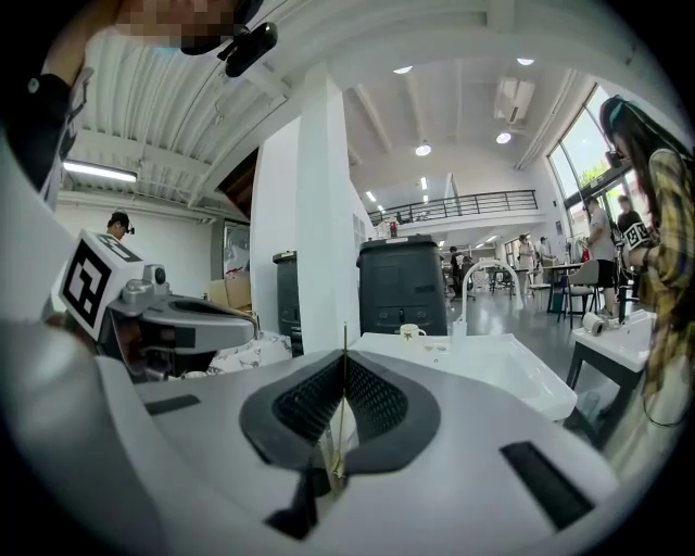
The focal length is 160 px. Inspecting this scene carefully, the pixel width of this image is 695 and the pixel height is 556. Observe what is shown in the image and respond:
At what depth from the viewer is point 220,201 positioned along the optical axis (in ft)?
7.739

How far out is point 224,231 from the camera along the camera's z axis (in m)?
1.797

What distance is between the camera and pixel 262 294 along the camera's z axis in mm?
1358

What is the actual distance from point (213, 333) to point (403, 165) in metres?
6.629

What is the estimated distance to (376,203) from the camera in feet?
20.310

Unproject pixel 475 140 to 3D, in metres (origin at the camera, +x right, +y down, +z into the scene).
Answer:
(4.338, -4.529, 3.809)

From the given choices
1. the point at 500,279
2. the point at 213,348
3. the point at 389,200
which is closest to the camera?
the point at 213,348

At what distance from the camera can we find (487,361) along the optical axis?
1.496 ft

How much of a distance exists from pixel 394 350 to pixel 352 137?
593.7 centimetres

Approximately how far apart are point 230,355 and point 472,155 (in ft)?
24.306

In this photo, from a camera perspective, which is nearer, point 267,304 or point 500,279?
point 267,304

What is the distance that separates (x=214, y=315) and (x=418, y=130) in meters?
6.312

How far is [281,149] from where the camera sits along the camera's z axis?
1.584 metres

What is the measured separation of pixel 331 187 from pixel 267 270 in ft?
3.454

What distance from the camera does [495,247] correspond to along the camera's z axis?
15.173 ft

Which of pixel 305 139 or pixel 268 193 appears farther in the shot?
pixel 268 193

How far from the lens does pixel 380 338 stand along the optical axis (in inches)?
29.79

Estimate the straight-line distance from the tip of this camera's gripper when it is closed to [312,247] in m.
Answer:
0.675

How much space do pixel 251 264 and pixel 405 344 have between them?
1391 mm

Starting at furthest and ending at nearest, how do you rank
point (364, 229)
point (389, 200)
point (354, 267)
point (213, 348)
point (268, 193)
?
point (389, 200)
point (364, 229)
point (268, 193)
point (354, 267)
point (213, 348)

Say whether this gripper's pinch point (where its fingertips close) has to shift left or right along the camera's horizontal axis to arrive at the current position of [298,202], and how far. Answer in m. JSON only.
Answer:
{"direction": "left", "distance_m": 0.248}

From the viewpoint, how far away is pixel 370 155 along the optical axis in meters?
5.139

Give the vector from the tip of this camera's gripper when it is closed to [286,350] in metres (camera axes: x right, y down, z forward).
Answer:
(-0.318, 0.352, 0.677)

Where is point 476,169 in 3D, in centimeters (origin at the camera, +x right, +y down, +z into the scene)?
(440.8, -355.3, 422.3)

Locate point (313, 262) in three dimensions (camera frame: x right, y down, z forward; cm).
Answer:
(-15.9, -5.0, 73.7)

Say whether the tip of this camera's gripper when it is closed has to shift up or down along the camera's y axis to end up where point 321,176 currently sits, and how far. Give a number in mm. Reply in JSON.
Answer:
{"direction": "up", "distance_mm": 519}

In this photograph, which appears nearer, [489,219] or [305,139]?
[305,139]
